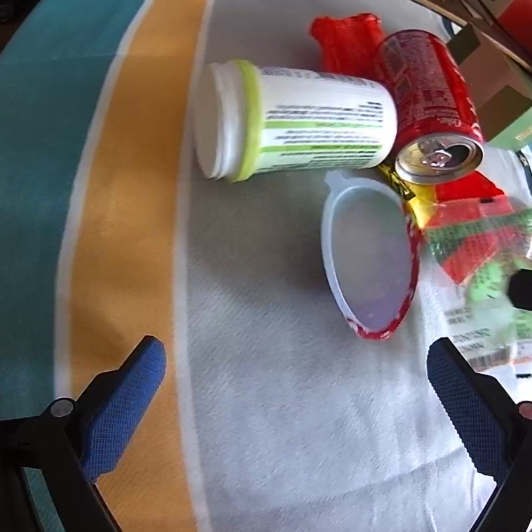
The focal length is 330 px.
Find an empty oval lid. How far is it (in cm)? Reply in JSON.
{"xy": [368, 256], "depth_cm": 14.2}
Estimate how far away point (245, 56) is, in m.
0.192
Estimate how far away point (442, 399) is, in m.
0.093
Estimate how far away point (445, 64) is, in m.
0.160
